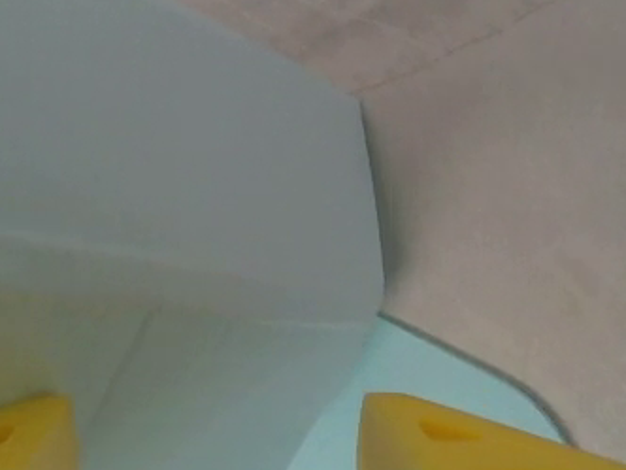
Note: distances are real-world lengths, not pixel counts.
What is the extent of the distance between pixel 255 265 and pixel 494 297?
0.049 metres

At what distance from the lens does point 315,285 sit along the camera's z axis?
4.92 inches

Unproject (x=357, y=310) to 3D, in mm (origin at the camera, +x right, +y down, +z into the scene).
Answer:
(8, 13, 139)

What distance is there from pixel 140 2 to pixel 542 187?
75mm

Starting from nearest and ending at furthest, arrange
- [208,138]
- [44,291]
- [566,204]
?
[44,291]
[208,138]
[566,204]

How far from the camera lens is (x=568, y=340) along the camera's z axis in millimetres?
133

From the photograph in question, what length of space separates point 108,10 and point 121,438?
61mm

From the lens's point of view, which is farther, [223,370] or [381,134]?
[381,134]

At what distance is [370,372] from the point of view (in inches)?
6.03

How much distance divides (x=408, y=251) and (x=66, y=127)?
8.1cm

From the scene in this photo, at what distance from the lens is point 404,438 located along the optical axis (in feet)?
0.265

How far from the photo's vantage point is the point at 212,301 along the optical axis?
102mm

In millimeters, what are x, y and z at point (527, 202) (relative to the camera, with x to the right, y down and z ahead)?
(36, -6, 134)

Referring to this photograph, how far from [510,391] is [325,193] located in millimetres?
47

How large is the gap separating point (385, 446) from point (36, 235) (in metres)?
0.044

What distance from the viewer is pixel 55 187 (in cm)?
7.9

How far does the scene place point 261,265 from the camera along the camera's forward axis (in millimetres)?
111

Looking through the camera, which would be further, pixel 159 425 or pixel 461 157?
pixel 461 157

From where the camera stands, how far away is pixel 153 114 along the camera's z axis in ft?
0.313

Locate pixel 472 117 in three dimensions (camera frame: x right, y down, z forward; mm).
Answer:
(28, -21, 138)

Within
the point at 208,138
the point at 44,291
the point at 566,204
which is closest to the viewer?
the point at 44,291

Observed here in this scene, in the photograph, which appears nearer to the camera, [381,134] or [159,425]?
[159,425]

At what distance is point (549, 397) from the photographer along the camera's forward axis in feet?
0.443
